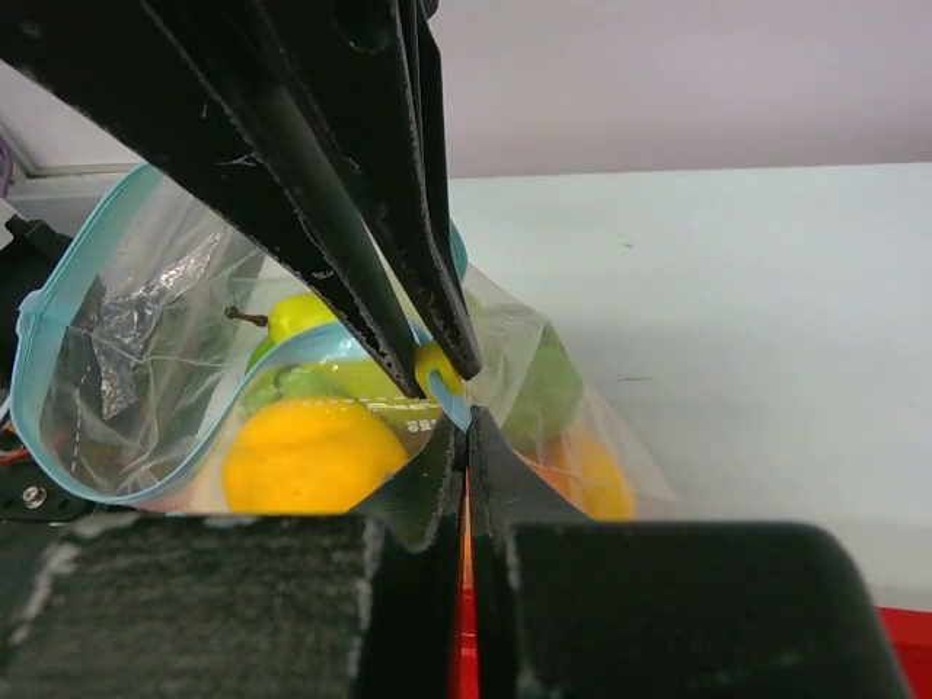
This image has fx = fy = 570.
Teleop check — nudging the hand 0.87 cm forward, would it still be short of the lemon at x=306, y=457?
yep
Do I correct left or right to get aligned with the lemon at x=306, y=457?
left
